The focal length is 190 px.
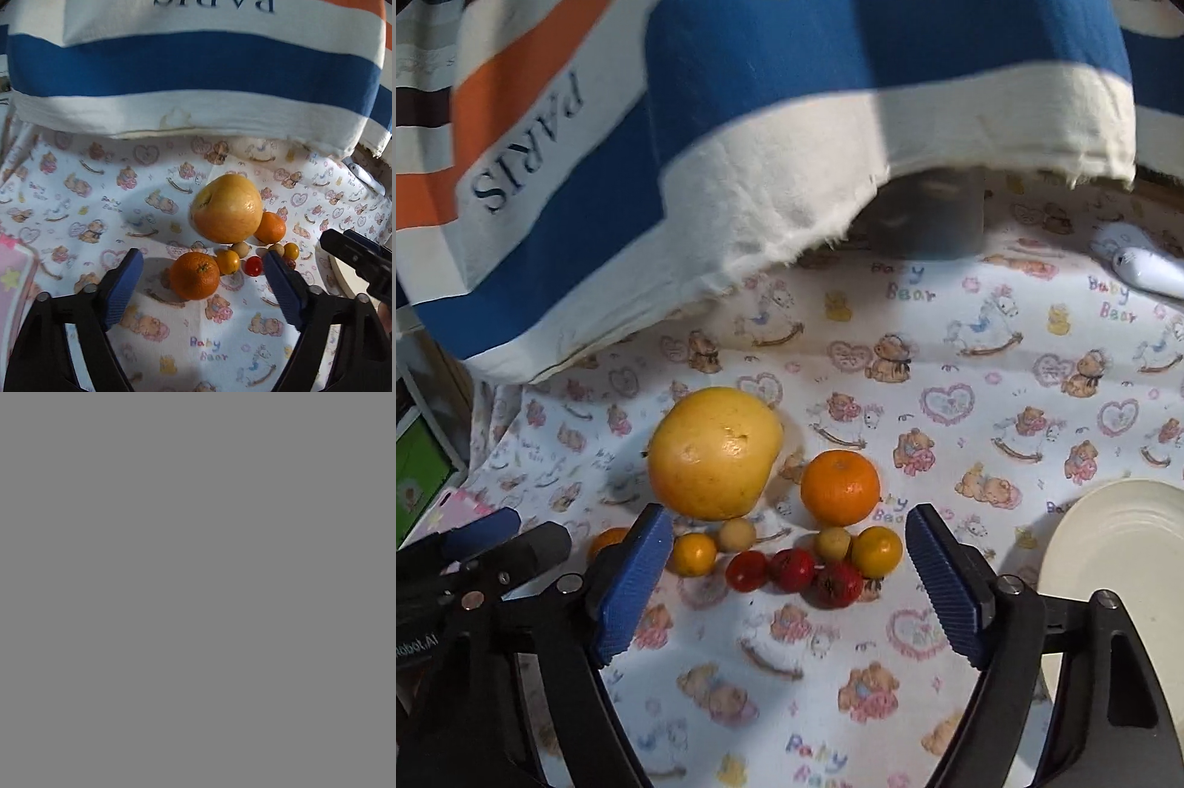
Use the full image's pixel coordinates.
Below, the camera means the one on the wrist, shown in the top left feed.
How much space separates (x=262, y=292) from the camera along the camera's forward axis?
0.193m

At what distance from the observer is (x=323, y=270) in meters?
0.246

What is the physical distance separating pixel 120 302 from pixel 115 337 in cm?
8.8

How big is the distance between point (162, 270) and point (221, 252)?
0.069 m

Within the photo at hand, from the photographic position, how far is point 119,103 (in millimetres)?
144

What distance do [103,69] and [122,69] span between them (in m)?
0.018

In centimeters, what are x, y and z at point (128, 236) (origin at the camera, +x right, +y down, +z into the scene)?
(-8.1, 4.8, 20.8)

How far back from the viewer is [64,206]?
0.222m

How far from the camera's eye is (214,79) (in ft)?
0.472

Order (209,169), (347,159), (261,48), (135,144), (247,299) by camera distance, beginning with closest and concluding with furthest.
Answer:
(261,48)
(247,299)
(135,144)
(209,169)
(347,159)

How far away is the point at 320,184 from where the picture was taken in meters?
0.272

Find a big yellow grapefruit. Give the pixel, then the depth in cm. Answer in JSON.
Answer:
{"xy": [226, 208], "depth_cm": 18.7}

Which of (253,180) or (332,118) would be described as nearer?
(332,118)

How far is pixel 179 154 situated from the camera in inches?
9.65

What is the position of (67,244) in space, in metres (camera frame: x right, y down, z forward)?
(-0.155, 0.056, 0.177)

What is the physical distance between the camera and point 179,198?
27.1 centimetres

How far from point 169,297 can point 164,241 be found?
0.238 ft

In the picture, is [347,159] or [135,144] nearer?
[135,144]
